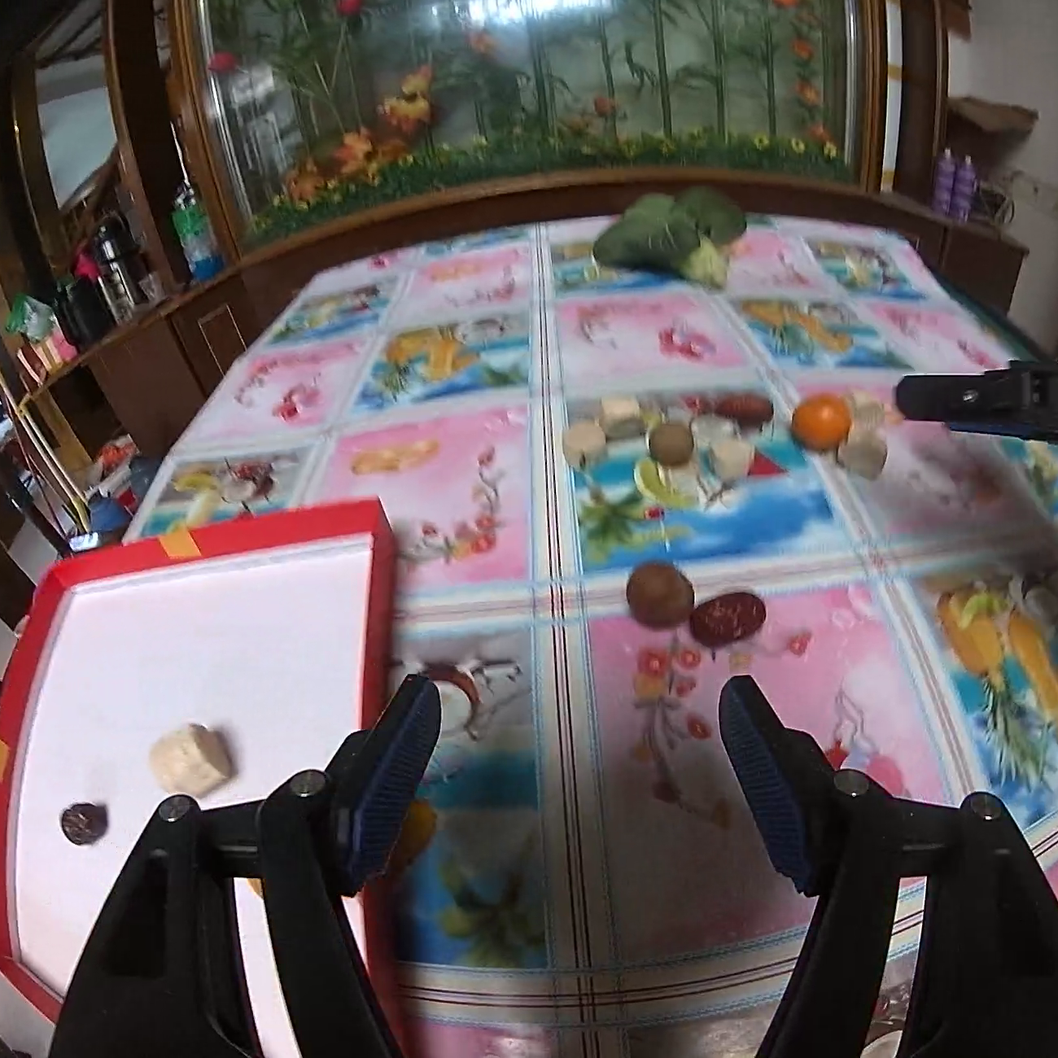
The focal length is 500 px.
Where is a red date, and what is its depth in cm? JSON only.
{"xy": [729, 616], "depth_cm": 18.4}
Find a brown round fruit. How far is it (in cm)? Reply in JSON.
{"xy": [657, 596], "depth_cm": 17.9}
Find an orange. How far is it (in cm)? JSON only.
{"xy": [823, 423], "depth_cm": 22.9}
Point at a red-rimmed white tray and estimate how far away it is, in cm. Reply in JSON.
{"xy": [375, 619], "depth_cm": 17.6}
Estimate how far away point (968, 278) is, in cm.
99.2
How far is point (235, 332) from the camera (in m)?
1.084
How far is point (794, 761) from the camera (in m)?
0.078
